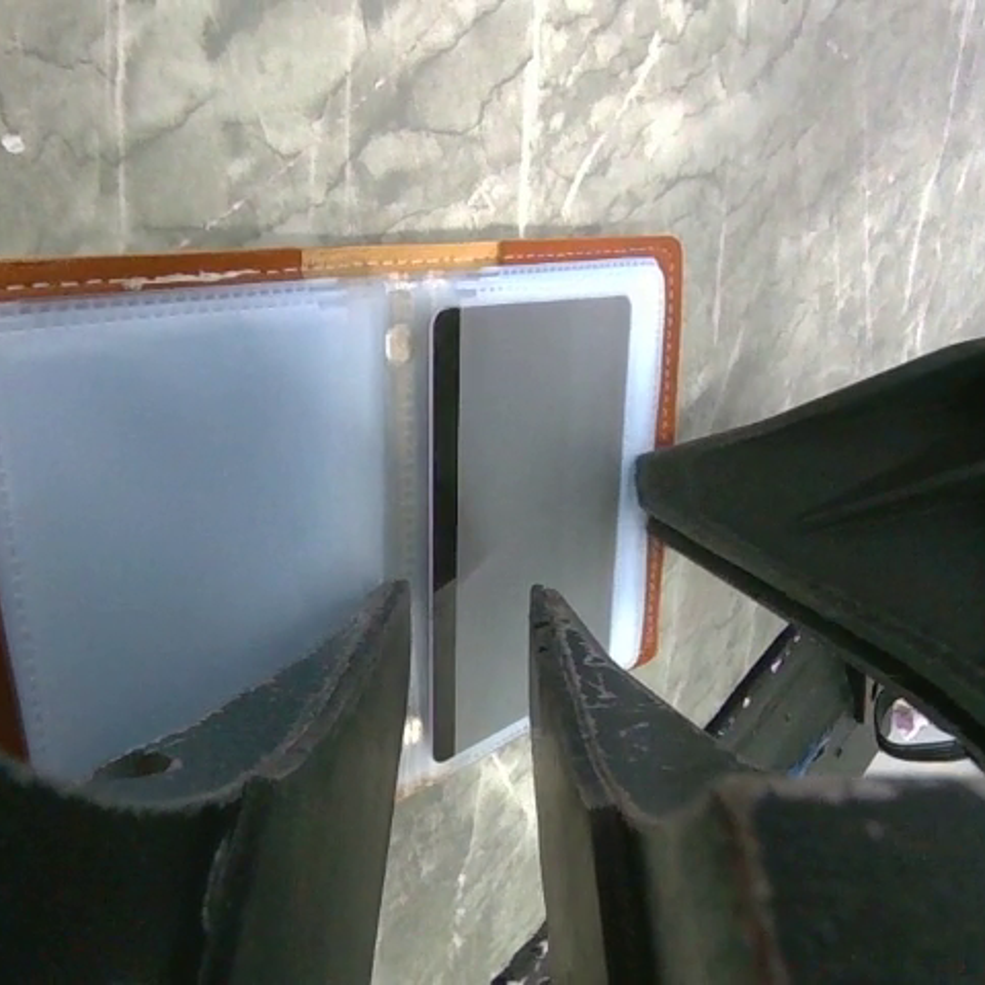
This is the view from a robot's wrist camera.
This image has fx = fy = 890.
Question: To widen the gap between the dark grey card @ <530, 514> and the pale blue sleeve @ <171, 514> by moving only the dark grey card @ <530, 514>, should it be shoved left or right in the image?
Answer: Right

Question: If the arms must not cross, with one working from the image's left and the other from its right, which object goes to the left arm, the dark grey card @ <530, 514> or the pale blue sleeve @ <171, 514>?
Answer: The pale blue sleeve

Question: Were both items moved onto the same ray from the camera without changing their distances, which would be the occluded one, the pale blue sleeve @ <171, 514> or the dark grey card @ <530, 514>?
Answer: The dark grey card

